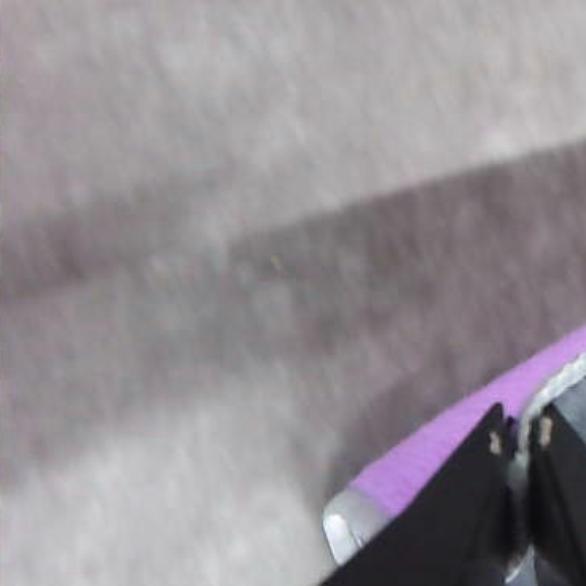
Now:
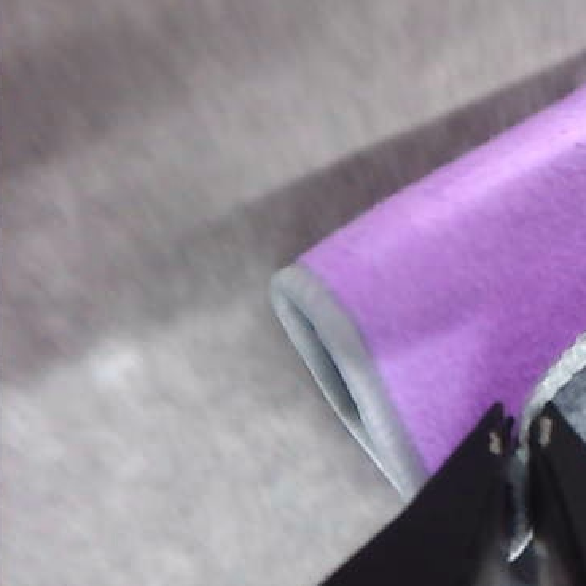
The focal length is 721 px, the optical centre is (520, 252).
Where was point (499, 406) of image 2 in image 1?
on the gripper
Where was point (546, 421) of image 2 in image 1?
on the gripper
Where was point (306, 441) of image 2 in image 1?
out of view
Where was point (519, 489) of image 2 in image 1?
on the gripper
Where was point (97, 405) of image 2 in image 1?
out of view
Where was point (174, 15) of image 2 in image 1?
[312, 407]
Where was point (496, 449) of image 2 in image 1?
on the gripper
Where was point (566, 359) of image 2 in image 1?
moved
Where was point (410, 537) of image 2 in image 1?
on the gripper
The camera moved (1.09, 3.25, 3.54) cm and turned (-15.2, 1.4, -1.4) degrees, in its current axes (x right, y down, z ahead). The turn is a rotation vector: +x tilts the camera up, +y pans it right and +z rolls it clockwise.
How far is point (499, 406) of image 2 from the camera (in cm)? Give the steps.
In image 1: it moves with the camera, so can't triangulate
Estimated depth ≈ 12.0 cm
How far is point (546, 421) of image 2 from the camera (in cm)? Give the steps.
In image 1: it moves with the camera, so can't triangulate
Estimated depth ≈ 11.3 cm
